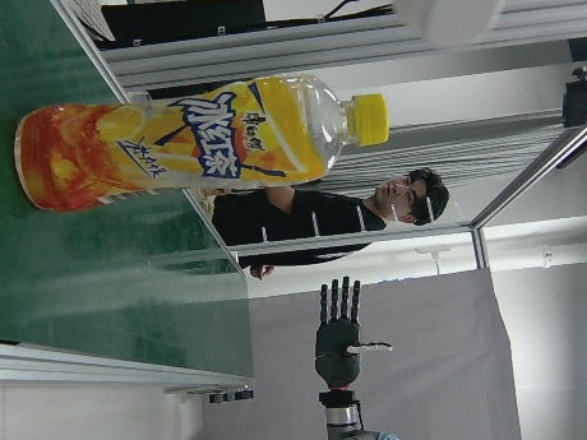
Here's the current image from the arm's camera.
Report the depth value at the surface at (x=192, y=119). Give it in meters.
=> That's 0.336 meters.
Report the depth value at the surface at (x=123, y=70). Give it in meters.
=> That's 0.678 meters.
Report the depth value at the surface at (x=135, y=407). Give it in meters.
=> That's 1.154 meters.
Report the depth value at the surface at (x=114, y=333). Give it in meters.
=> That's 0.480 meters.
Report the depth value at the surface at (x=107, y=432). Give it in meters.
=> That's 0.990 meters.
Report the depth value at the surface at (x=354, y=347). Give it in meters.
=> That's 1.446 meters.
